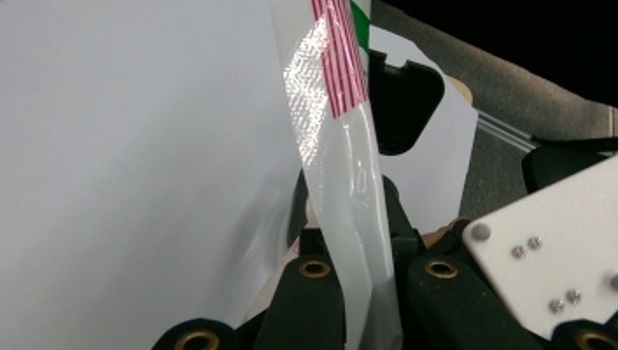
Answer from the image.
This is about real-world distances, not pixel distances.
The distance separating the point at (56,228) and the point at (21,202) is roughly 36 mm.
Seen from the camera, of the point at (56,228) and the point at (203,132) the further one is the point at (203,132).
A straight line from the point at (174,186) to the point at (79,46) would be 188 mm long.
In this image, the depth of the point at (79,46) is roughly 386 mm.
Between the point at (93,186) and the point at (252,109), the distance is 161 mm.
